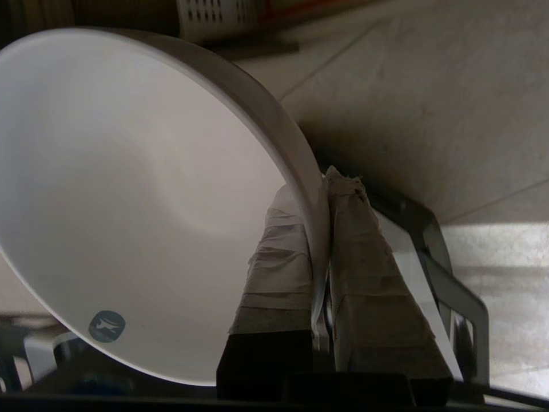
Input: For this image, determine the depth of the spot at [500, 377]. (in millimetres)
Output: I'd say 692 millimetres.
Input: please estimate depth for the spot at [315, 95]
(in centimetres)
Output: The spot at [315, 95] sits about 64.0 centimetres away.
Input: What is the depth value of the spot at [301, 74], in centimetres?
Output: Close to 63.7 centimetres.
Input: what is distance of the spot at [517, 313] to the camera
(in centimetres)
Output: I'd say 63.4 centimetres.
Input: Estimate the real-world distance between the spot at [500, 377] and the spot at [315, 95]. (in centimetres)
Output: It comes to 64.3 centimetres.
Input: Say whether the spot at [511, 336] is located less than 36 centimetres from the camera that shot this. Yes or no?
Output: no
